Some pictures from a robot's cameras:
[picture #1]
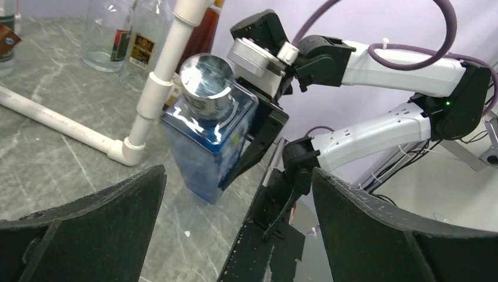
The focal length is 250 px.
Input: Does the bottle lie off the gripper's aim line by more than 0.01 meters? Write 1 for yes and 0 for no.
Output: 1
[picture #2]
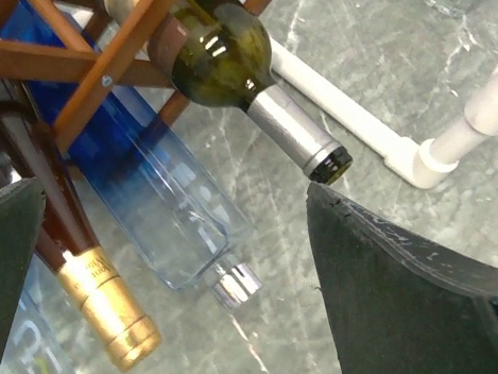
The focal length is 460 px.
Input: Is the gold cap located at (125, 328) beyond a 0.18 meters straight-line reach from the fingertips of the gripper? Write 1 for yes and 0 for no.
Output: 0
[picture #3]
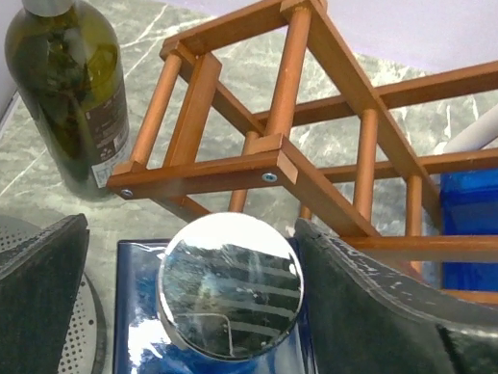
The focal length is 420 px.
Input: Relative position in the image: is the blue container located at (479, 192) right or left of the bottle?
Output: right
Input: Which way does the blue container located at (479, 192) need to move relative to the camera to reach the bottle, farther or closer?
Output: closer
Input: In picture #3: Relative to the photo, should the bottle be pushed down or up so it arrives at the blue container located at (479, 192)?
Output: down
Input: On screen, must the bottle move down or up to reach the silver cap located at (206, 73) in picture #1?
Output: up
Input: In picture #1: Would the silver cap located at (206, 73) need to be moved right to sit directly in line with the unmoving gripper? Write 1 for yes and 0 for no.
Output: 1
